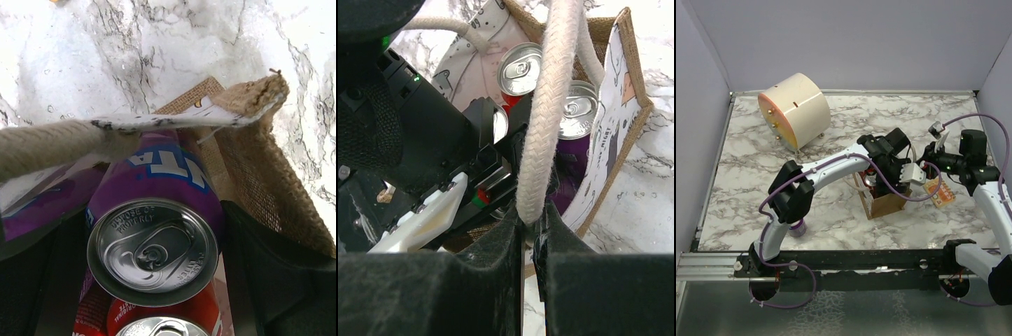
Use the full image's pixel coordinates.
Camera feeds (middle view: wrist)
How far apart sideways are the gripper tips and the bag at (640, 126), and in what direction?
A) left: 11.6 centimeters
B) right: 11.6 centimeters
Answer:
B
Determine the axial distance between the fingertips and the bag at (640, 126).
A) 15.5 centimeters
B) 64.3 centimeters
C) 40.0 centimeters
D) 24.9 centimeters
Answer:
A
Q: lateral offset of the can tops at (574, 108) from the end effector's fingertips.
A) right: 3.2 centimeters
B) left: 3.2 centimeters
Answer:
A
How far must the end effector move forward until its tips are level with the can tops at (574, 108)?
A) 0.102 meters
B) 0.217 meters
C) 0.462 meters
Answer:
A
